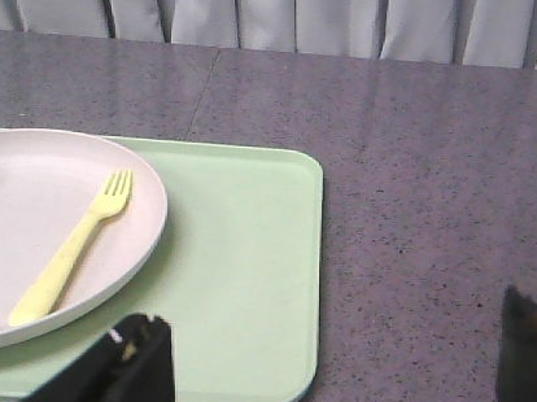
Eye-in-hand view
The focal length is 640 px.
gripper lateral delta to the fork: Left 18 centimeters
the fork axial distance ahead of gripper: 24 centimeters
